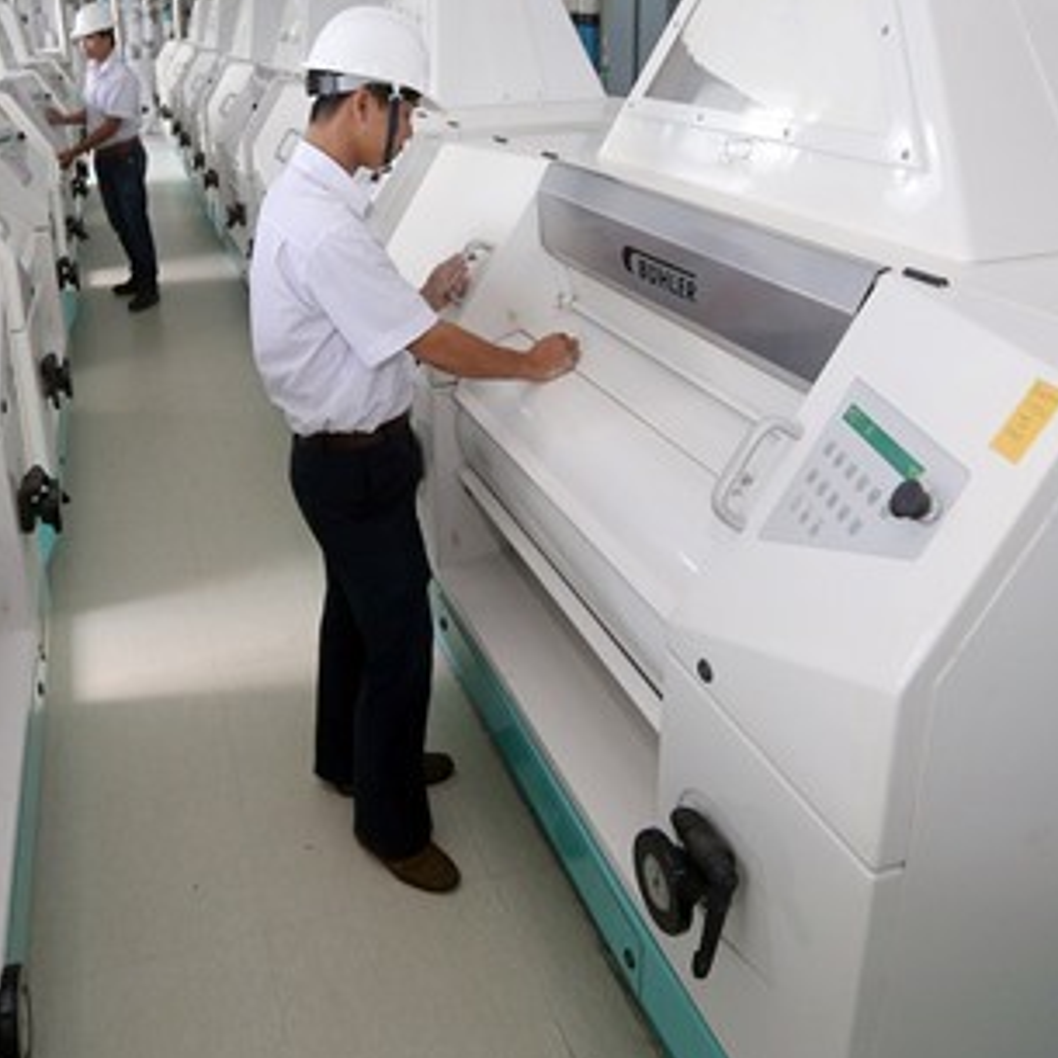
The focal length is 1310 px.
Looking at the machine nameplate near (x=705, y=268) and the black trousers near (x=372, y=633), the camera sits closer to the machine nameplate.
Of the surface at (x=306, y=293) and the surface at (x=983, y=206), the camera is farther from the surface at (x=306, y=293).
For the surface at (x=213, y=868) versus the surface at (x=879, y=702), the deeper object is the surface at (x=213, y=868).
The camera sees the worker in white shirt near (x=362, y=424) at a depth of 8.0ft.
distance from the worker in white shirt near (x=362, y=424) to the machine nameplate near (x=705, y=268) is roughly 2.3ft
